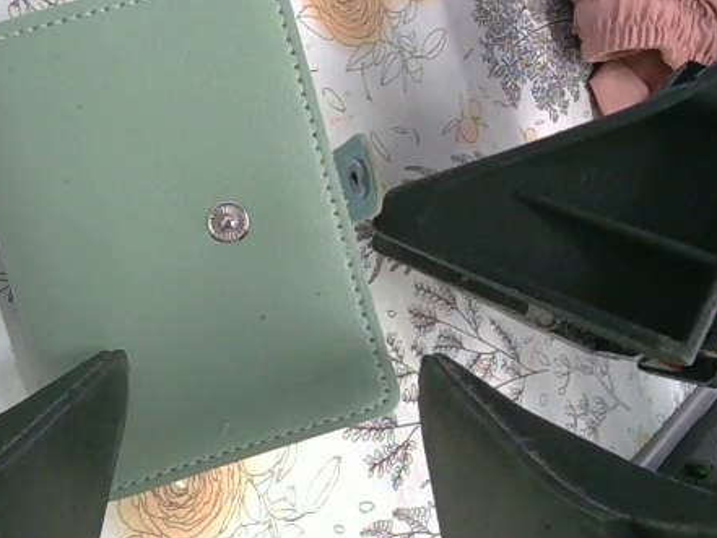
[request] Are you pointing at the sage-green folding wallet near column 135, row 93 closely enough that the miss is under 2 cm? (Y/N)
[reply] N
[request] how far do I still have to push forward to be even with the sage-green folding wallet
[reply] Around 4.0 cm
